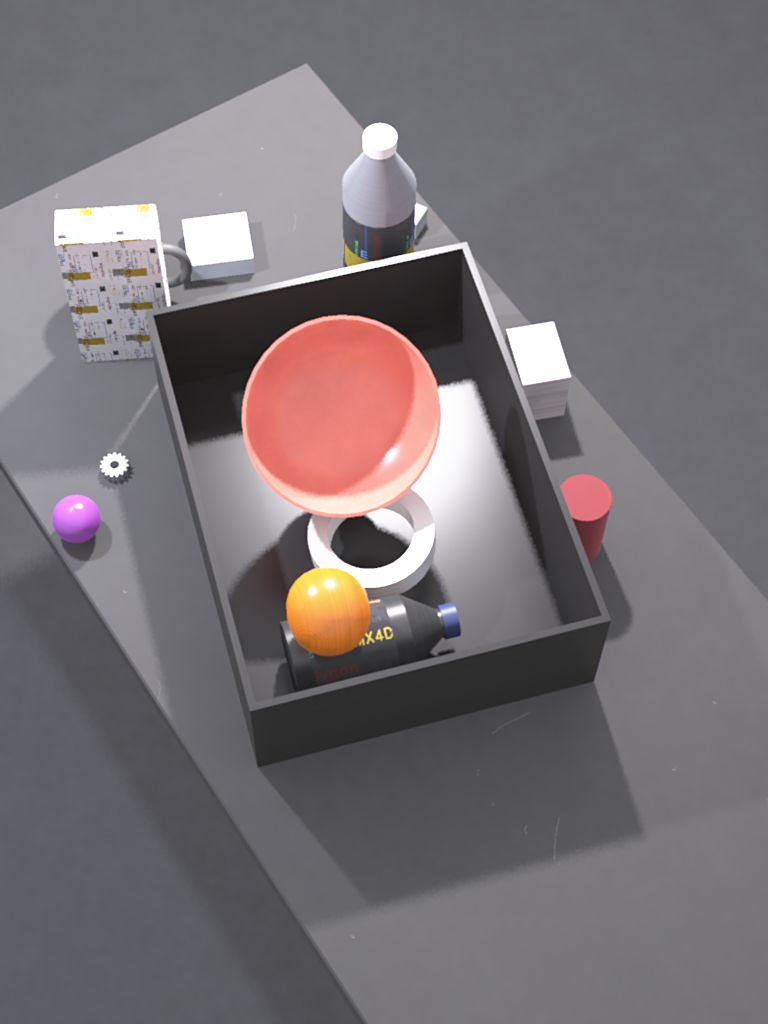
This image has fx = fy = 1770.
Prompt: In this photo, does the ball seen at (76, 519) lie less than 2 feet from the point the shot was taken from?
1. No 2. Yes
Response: 1

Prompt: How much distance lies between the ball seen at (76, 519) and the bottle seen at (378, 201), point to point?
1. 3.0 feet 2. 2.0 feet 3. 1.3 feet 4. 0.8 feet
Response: 3

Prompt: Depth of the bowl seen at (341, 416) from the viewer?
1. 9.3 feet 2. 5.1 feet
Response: 2

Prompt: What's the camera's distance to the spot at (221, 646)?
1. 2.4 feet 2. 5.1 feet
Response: 2

